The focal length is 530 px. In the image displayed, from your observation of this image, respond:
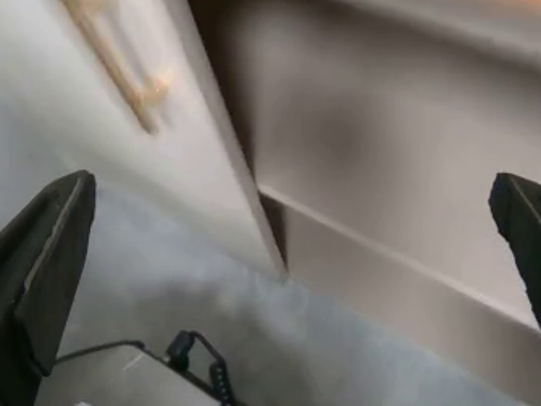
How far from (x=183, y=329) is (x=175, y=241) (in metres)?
0.161

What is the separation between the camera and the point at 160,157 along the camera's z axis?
1.864ft

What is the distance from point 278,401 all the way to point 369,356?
6.28 inches

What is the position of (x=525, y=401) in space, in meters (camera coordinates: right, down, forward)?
(0.319, 0.249, 0.670)

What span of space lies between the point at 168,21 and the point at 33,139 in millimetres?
616

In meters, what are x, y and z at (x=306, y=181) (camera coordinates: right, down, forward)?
(0.035, -0.021, 0.520)

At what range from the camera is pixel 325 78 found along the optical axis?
22.10 inches

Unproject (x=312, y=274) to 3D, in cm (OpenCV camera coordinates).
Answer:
(6.1, 10.4, 78.2)

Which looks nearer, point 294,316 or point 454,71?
point 454,71

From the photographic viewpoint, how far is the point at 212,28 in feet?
2.025

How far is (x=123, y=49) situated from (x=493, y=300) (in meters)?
0.359

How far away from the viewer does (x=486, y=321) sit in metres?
0.713

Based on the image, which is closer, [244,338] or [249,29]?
[249,29]

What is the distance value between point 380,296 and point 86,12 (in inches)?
22.07

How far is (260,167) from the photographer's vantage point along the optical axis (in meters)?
0.535

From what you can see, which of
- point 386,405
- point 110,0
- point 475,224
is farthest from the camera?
point 386,405

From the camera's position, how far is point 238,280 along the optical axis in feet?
3.038

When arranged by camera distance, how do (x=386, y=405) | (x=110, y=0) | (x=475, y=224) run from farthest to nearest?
(x=386, y=405), (x=475, y=224), (x=110, y=0)

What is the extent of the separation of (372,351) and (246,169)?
473mm

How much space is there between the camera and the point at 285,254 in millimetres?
792

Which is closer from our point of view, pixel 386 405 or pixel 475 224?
pixel 475 224

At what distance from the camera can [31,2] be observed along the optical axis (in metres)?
0.378

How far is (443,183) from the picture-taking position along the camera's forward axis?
500 millimetres
